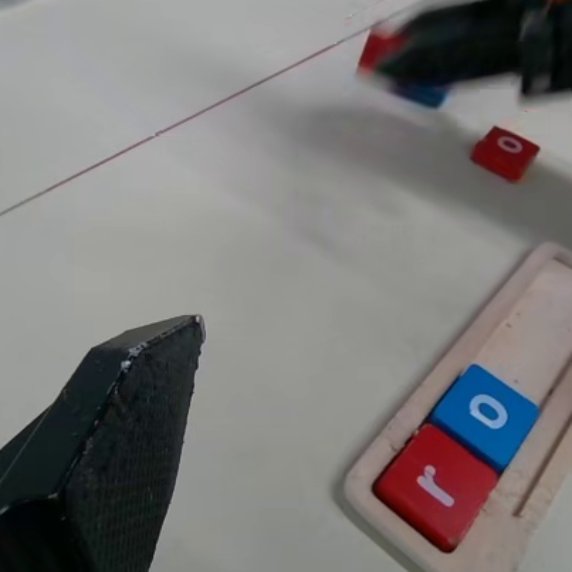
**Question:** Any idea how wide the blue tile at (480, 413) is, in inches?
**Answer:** Something like 1.2 in.

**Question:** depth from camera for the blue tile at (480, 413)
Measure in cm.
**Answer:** It's 20.0 cm away.

